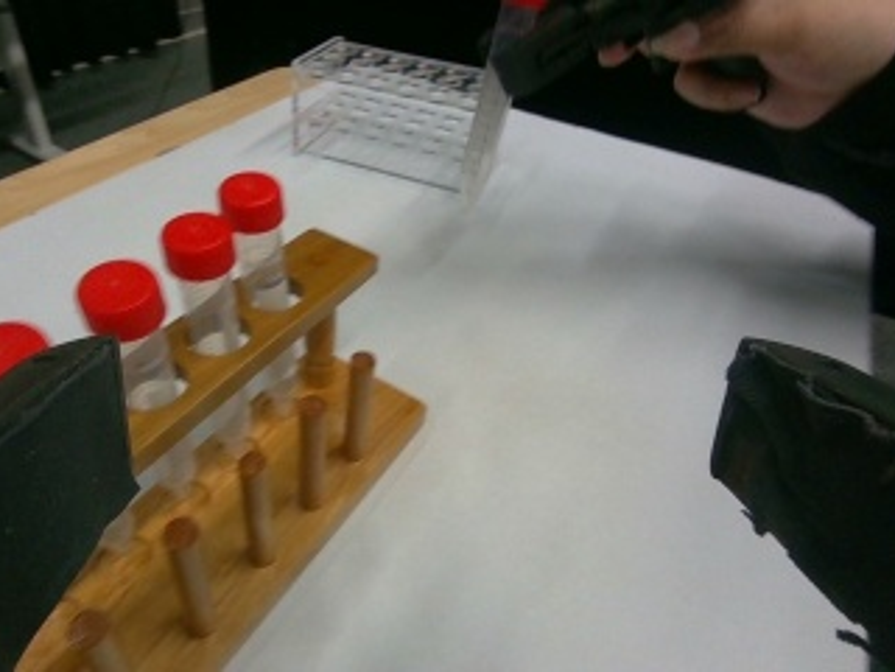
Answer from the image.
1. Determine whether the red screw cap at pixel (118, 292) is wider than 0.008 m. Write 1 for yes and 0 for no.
1
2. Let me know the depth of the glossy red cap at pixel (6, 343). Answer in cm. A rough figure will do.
14 cm
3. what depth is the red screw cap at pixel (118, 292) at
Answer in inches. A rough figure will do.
6 in
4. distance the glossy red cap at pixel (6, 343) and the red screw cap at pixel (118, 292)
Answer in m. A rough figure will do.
0.03 m
